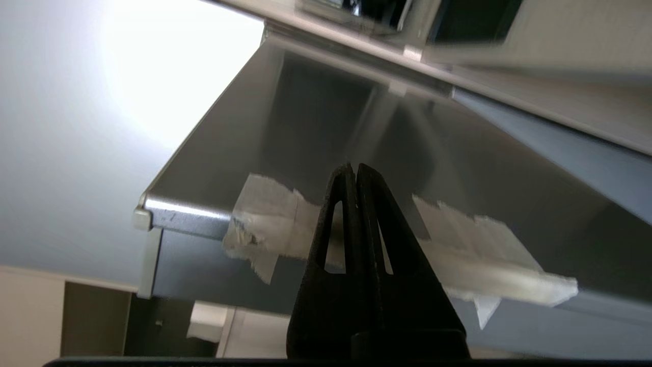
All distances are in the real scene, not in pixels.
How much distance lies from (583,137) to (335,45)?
2.142 feet

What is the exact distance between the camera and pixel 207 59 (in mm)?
590

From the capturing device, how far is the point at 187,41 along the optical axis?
1.892 ft

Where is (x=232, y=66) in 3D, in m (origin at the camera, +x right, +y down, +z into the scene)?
(-0.171, -0.211, 0.600)

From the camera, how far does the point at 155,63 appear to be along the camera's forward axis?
581 millimetres

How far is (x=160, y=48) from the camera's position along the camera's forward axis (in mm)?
575

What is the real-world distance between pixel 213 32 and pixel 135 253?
18.67 inches

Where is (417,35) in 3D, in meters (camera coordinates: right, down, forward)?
(0.195, -0.318, 0.714)

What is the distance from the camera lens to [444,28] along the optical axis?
612 mm

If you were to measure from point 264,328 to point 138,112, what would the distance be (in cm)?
64.8

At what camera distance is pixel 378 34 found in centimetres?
71.2

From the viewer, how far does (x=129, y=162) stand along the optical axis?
632mm

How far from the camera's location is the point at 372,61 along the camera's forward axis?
0.701 m

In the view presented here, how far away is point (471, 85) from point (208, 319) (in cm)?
88.5

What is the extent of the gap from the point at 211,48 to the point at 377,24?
38.0cm

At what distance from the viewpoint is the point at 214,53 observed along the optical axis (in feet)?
1.941

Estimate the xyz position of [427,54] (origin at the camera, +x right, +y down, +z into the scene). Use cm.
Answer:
(20.4, -26.2, 67.5)
